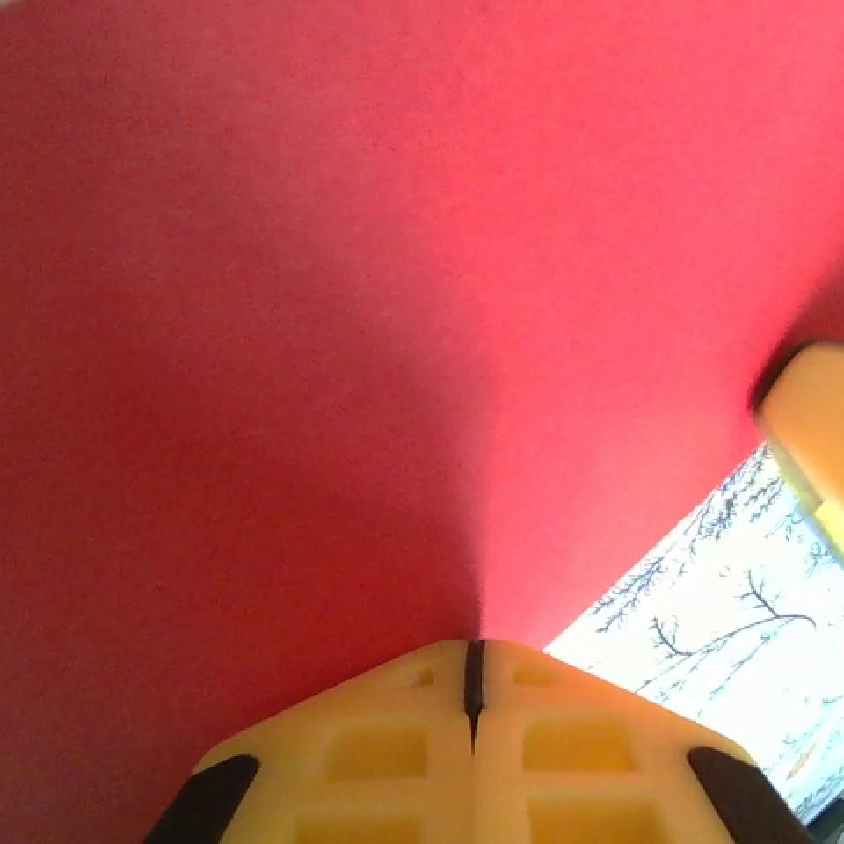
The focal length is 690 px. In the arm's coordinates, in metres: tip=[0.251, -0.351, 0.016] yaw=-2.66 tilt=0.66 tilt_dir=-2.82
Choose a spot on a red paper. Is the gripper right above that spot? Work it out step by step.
Red paper: pixel (329, 317)
Going straight down, the gripper lands at: (460, 662)
Gap right in the image ≈ -0.014 m
Gap up in the image ≈ 0.055 m
Image right, in the arm's axes = (cos(yaw), sin(yaw)) = (cos(-2.66), sin(-2.66)) = (-0.886, -0.463)
Image up, in the arm's axes = (-sin(yaw), cos(yaw)) = (0.463, -0.886)
Move = gap right * image right + gap up * image up = -0.014 * (-0.886, -0.463) + 0.055 * (0.463, -0.886) = (0.038, -0.042) m
New position = tip + move = (0.251, -0.351) + (0.038, -0.042) = (0.289, -0.393) m
Length of the move = sqrt(0.038^2 + (-0.042)^2) = 0.057 m
Lined up (within 0.02 m)? 0.057 >= 0.02, so no
